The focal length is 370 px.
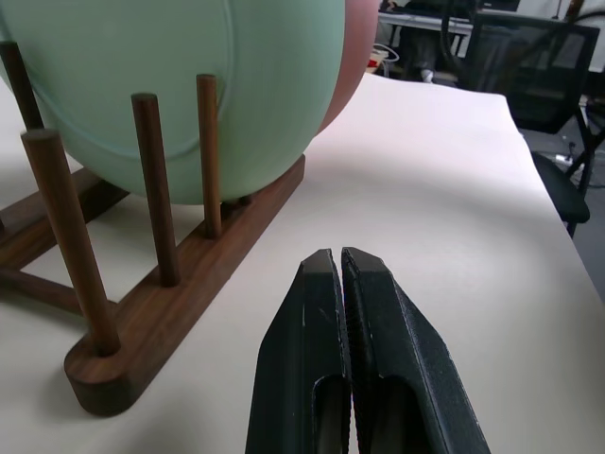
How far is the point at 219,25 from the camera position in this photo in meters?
0.147

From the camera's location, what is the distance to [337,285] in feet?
0.260

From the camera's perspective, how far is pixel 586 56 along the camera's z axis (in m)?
1.236

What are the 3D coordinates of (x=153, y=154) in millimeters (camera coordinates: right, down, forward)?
(-55, -27, 136)

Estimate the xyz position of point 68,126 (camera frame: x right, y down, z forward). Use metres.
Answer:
(-0.127, -0.056, 0.200)

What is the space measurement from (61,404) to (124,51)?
148 mm

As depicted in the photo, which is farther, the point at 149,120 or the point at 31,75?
the point at 31,75

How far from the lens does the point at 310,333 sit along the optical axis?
66 mm

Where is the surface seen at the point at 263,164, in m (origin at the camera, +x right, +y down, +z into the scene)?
(-0.020, -0.033, 0.193)

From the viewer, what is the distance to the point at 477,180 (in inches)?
12.54

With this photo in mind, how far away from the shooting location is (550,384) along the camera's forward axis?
15.8cm

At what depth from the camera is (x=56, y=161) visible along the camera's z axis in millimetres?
90

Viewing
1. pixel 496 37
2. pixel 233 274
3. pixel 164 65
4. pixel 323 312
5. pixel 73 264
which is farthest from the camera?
pixel 496 37

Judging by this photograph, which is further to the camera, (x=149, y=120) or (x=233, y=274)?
(x=233, y=274)

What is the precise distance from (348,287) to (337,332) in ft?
0.062

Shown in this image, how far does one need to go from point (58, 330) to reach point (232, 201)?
107mm

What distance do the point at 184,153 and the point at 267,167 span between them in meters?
0.042

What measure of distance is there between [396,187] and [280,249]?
123 mm

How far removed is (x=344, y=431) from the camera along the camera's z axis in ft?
0.203

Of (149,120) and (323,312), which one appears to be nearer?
(323,312)

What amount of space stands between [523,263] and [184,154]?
207mm

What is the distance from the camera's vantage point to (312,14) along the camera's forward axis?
15.1 cm

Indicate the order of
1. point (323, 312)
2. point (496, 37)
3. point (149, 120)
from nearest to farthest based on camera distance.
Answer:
point (323, 312), point (149, 120), point (496, 37)
